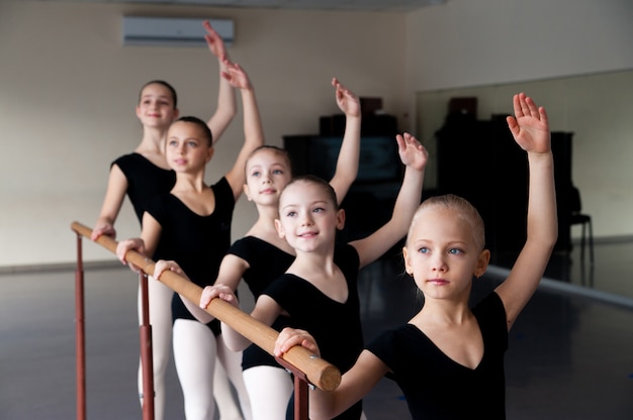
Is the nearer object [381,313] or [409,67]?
[381,313]

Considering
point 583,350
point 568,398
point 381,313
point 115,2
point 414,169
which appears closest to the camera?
point 414,169

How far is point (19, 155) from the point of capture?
8.95 metres

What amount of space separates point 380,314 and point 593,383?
2.09 meters

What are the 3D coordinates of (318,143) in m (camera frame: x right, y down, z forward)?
(0.02, -0.72, 9.33)

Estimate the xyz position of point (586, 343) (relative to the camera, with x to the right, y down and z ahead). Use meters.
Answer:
(1.74, 0.86, 5.48)

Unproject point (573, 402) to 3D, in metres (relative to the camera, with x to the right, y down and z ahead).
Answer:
(1.29, 0.97, 4.28)

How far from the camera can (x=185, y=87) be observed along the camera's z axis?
31.2 ft

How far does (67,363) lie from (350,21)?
6.24 meters

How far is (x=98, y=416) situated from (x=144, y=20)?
19.2 feet

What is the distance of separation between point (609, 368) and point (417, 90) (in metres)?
5.88

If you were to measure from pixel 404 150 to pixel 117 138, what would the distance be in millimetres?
7285

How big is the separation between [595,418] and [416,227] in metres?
2.73

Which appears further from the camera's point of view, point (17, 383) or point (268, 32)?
point (268, 32)

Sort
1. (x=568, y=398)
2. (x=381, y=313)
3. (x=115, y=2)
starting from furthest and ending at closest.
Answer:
(x=115, y=2) > (x=381, y=313) > (x=568, y=398)

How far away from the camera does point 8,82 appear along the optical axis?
8828mm

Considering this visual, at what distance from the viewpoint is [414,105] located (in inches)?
407

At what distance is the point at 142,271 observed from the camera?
8.20 ft

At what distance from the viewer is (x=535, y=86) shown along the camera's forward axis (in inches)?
316

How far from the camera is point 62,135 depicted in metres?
9.09

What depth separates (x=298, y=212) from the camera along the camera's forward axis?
221 cm

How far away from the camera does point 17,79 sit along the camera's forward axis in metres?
8.85
